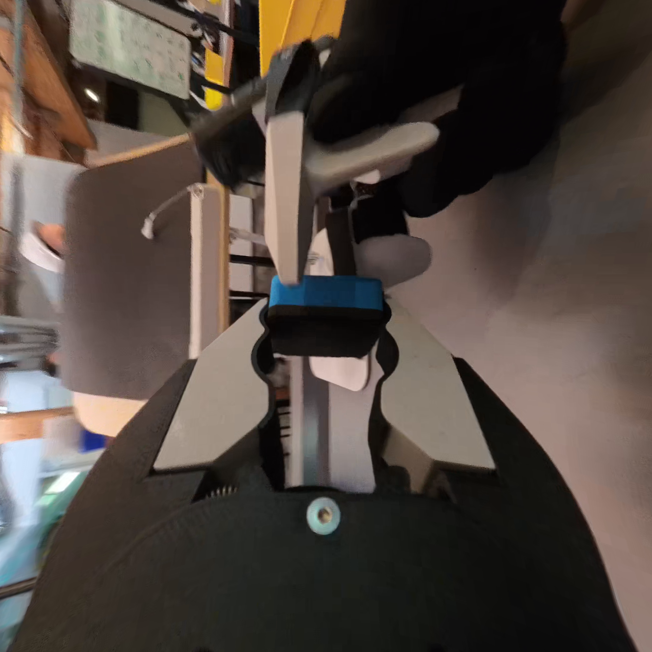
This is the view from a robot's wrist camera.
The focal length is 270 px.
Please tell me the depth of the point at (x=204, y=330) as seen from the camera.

10.4 inches.

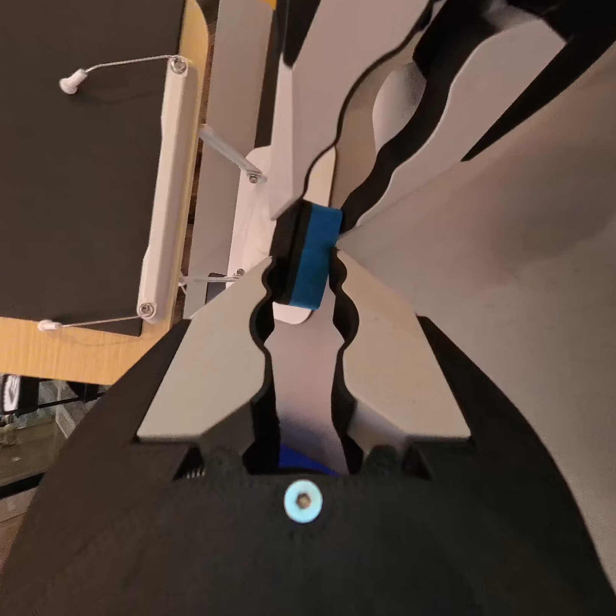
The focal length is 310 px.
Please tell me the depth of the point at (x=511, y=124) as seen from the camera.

4.0 inches.

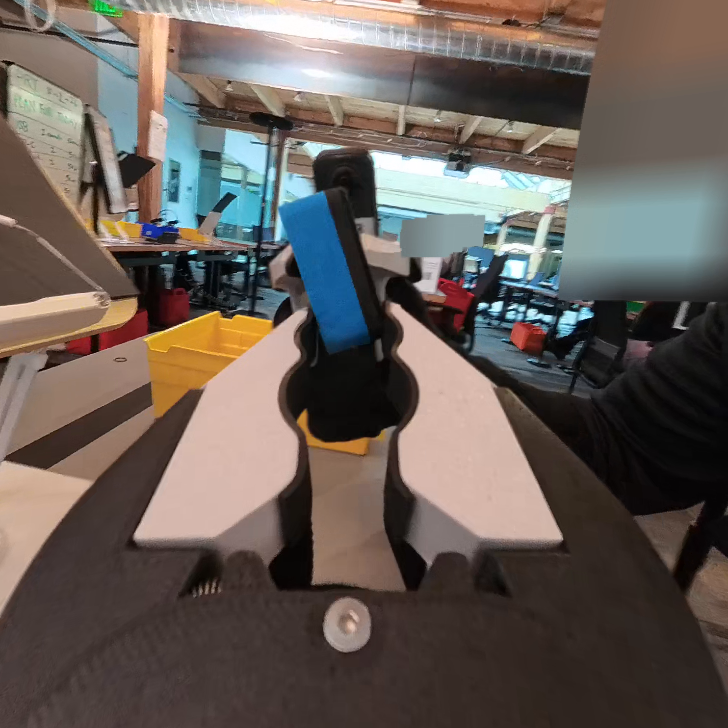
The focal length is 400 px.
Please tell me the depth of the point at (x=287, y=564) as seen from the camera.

11.8 inches.

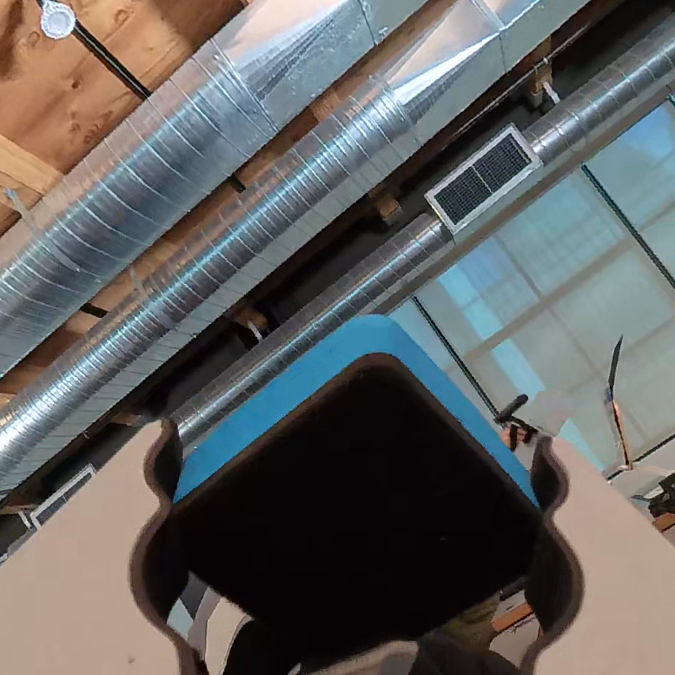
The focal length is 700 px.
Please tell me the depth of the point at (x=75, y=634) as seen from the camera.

3.1 inches.

